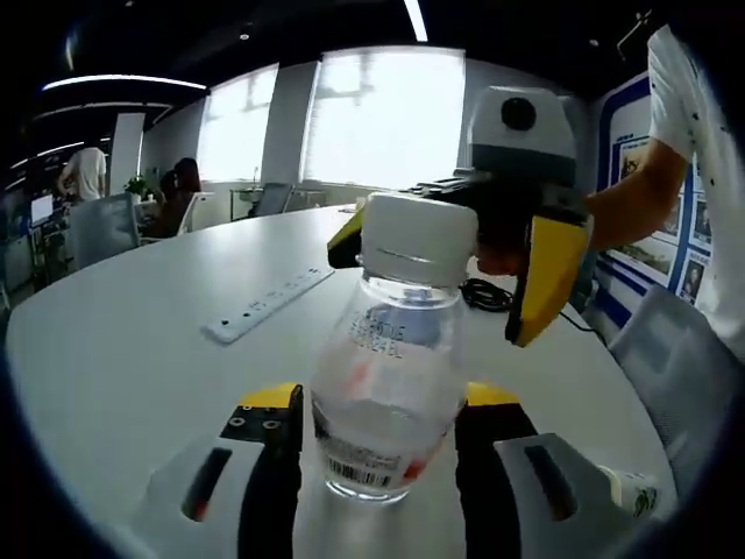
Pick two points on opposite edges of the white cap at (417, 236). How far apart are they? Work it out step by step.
Physical size: about 2.0 cm
Opposite edges: (410, 282), (424, 199)
Apparent size = sqrt((424 - 410)^2 + (282 - 199)^2) = 84 px
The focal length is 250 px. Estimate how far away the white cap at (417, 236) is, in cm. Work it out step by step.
Distance from the camera = focal length * physical size / apparent size = 250 * 2.0 / 84 = 6.0 cm
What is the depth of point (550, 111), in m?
0.095
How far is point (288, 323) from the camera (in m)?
0.297
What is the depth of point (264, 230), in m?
0.777
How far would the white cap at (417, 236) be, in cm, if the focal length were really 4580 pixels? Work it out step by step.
Distance from the camera = focal length * physical size / apparent size = 4580 * 2.0 / 84 = 109.0 cm
